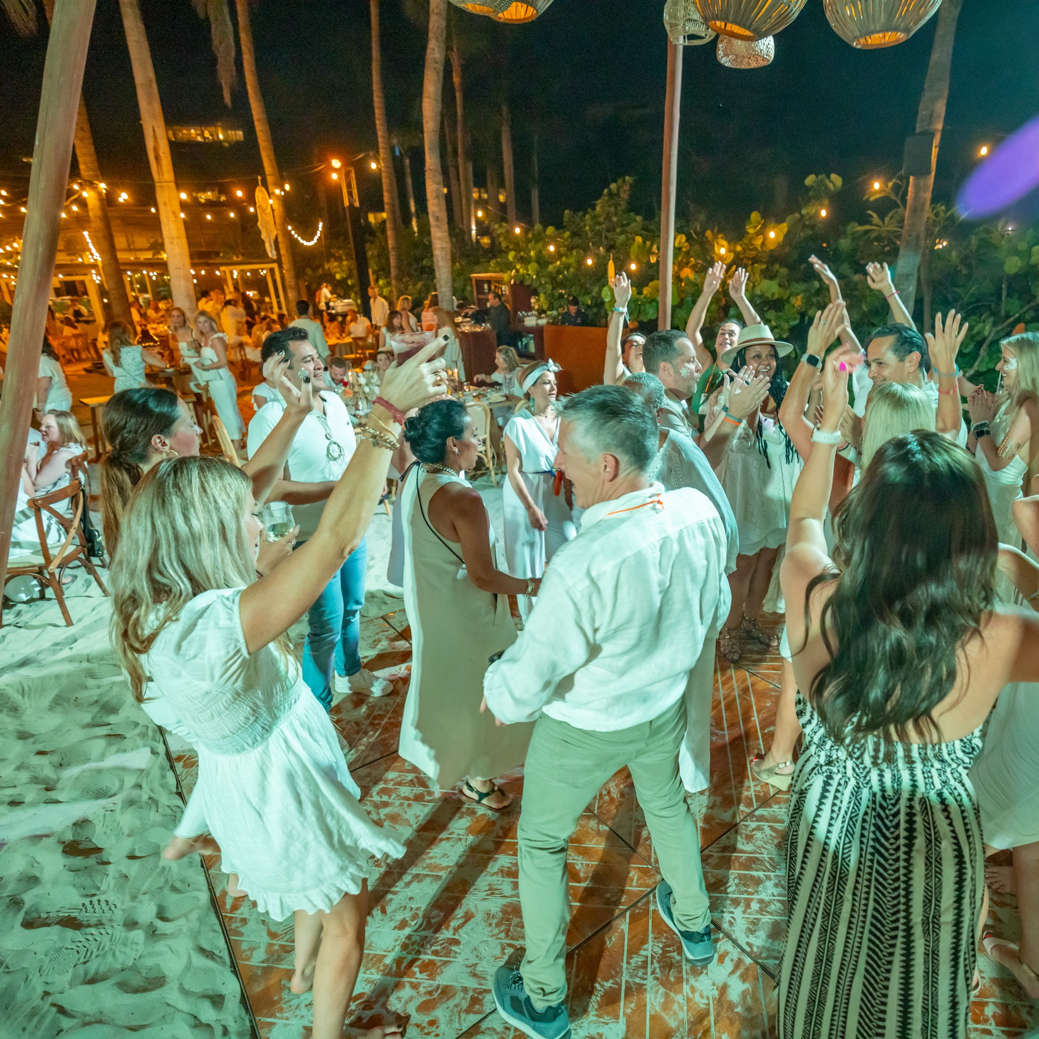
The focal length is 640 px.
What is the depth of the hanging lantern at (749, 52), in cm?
335.0
